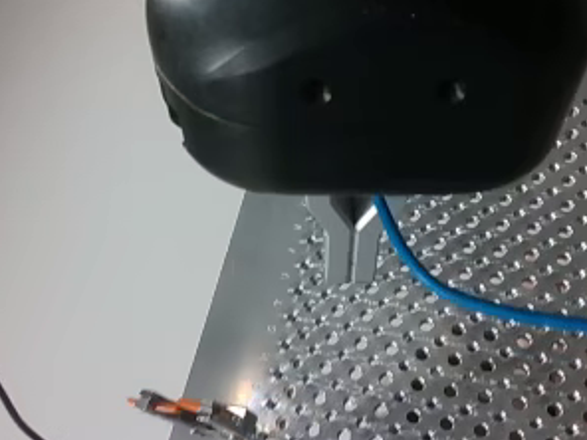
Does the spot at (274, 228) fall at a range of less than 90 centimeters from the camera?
Yes.
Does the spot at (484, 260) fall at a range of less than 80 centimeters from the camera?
Yes.
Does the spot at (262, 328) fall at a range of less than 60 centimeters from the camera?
Yes.
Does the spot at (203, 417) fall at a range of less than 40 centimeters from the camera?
Yes.
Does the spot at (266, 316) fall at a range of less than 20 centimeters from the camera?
No.
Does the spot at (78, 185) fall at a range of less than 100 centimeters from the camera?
Yes.
